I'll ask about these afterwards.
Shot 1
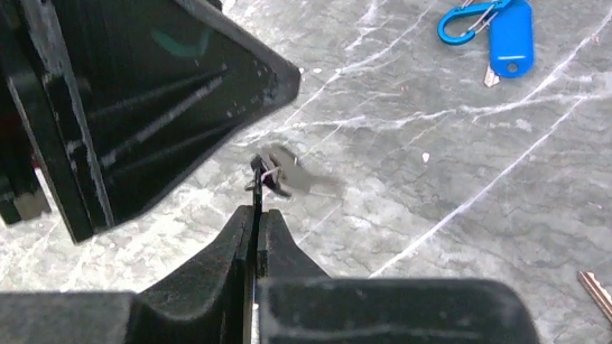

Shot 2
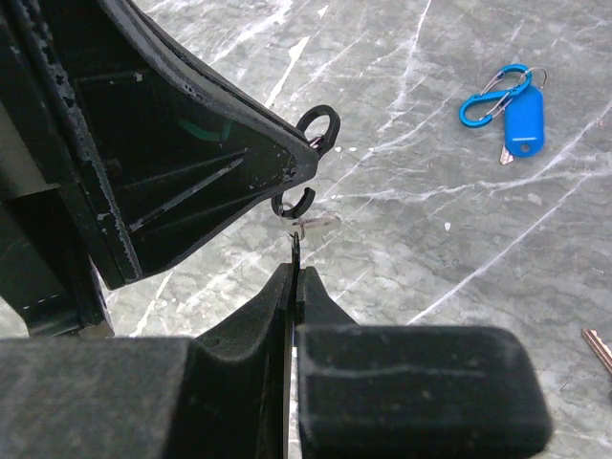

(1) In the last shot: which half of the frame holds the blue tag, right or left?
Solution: right
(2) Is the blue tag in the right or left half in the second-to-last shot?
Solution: right
